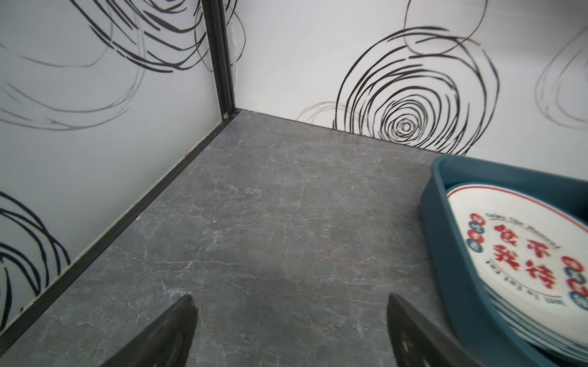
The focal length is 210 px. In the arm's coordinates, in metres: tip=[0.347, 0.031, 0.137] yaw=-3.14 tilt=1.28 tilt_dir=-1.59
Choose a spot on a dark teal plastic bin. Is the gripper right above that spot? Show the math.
Dark teal plastic bin: at (484, 333)
Going straight down, the gripper lands at: (278, 360)
Gap right in the picture ≈ 0.162 m
Gap up in the picture ≈ 0.008 m
Picture right, in the arm's axes = (cos(yaw), sin(yaw)) = (cos(-3.14), sin(-3.14)) = (-1.000, -0.002)
Picture up, in the arm's axes = (-sin(yaw), cos(yaw)) = (0.002, -1.000)
Move = gap right * picture right + gap up * picture up = 0.162 * (-1.000, -0.002) + 0.008 * (0.002, -1.000) = (-0.162, -0.008) m
Goal = tip + move = (0.347, 0.031) + (-0.162, -0.008) = (0.185, 0.023) m
Distance to move = sqrt((-0.162)^2 + (-0.008)^2) = 0.162 m
Lined up (within 0.02 m)? 0.162 >= 0.02, so no
